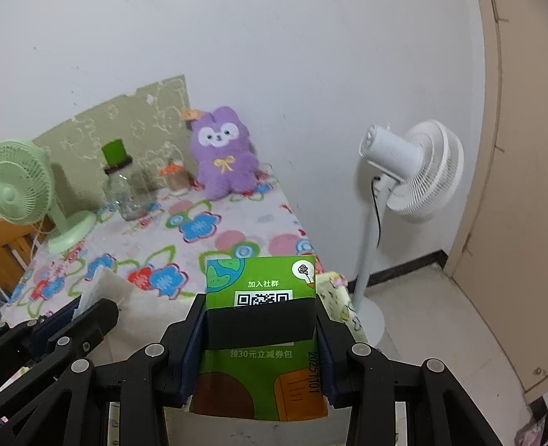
How far is pixel x=446, y=321 beyond pixel x=225, y=321 as seen from the camera? Answer in inches. Just the number.
Answer:
32.6
Looking at this photo, what's the depth of pixel x=464, y=303? Answer in inches. Just the number.
Answer:
38.0
So how much further back is pixel x=312, y=224 than pixel x=236, y=24, then? Answer in inches. Just the number.
Answer:
14.7
Estimate the camera's range to pixel x=163, y=46. Answer in inches. Just the number.
Answer:
18.0
How far is pixel x=391, y=121 from me, looking through this camera? Answer in inches. Just the number.
Answer:
27.4
Pixel x=236, y=24 is how far from pixel x=464, y=303? Answer in inches. Just the number.
Answer:
56.2
